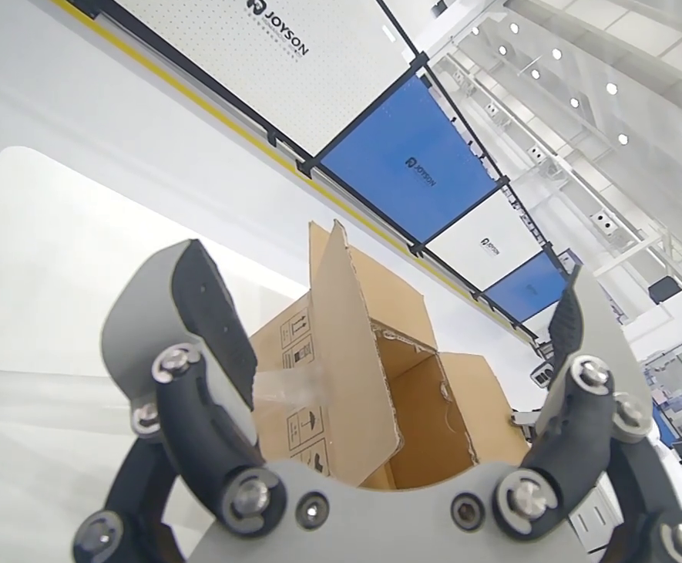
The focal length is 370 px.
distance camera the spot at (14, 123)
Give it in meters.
Approximately 1.25 m.
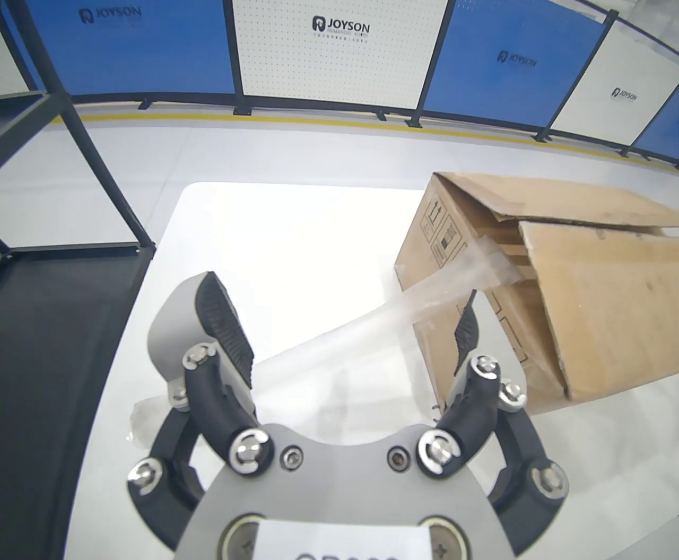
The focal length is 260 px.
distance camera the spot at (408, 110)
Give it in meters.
Approximately 2.20 m.
